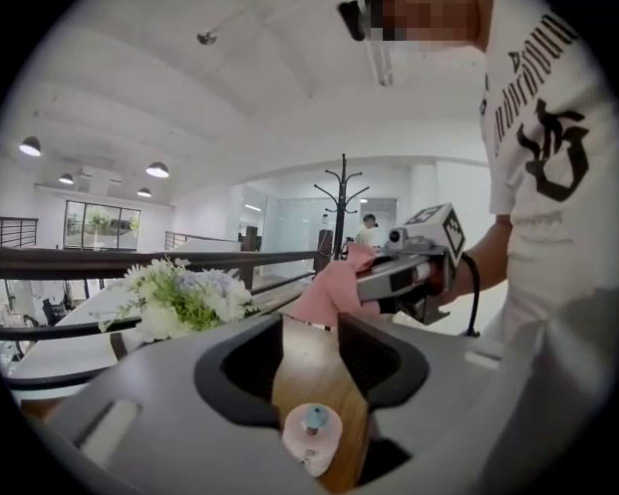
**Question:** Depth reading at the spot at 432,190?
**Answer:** 144cm

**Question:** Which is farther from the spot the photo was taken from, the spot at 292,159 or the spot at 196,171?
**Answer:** The spot at 196,171

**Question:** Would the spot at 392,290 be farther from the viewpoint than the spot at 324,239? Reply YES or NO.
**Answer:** NO

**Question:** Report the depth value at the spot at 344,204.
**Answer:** 101cm

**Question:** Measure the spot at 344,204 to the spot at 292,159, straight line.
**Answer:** 146cm

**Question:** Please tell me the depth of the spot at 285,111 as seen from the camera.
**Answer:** 211cm

